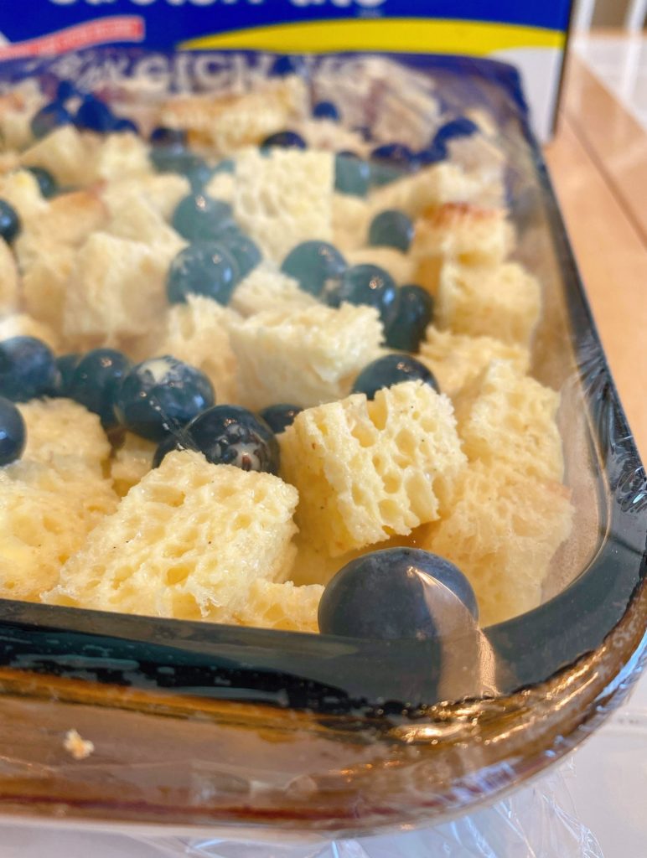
1. How much length does the cubed white bread near (185, 543) have?
Options: 1.1 in | 0.5 in
1.1 in
2. Set the gripper width for the bread cube with air holes near (371, 466): how wide is it in inches?
0.9 in
3. Estimate the physical length of the blueberry near (398, 598) from the picture. (Unit: inches)
0.6 in
